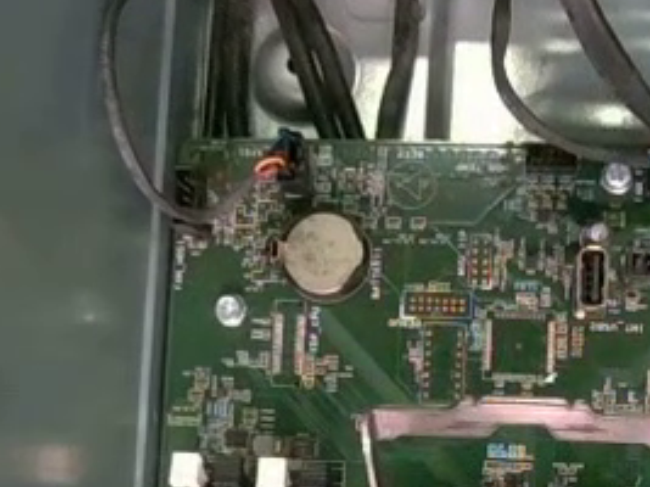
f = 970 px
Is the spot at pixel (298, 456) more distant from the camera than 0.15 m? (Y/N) Y
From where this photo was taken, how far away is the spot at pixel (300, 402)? Around 0.239 m.
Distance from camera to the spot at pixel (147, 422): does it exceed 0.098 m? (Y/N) Y
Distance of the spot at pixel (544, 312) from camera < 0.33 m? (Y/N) Y
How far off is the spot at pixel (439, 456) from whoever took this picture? 0.229 m, roughly.
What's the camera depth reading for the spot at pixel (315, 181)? Close to 0.249 m.
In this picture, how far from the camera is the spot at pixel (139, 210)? The spot at pixel (139, 210) sits about 0.240 m away.
